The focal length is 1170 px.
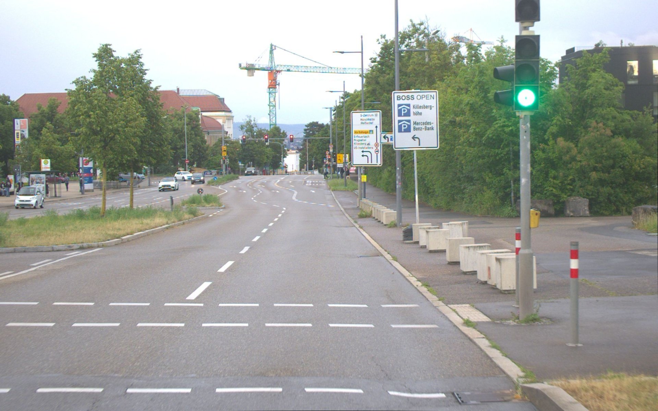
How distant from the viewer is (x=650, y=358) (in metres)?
10.3

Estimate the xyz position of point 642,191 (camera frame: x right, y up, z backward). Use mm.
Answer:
(12347, 389, -45870)

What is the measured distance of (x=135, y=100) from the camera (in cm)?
4501

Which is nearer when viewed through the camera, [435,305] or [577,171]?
[435,305]

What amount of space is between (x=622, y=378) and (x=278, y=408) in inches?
109

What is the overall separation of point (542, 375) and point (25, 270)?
13124 mm

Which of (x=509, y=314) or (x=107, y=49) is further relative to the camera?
(x=107, y=49)

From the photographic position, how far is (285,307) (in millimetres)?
15195

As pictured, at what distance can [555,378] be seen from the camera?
9321mm

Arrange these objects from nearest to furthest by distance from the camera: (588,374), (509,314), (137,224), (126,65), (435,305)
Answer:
(588,374), (509,314), (435,305), (137,224), (126,65)

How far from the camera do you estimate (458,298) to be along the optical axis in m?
16.3

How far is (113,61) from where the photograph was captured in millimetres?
44848

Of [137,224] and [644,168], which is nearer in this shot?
[137,224]

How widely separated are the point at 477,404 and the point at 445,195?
173 ft

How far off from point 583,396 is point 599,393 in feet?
0.36

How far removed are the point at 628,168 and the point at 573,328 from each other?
3398 centimetres

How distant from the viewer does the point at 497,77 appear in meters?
48.4

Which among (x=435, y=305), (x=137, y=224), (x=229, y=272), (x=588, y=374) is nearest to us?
(x=588, y=374)

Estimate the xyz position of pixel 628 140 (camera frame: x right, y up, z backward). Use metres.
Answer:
(11.48, 2.28, -44.65)

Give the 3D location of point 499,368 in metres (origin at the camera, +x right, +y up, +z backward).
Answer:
(1.49, -1.43, -10.15)

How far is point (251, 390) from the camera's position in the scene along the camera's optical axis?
8.84 meters

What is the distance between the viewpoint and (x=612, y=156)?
45.1 meters

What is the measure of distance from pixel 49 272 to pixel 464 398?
40.6 ft
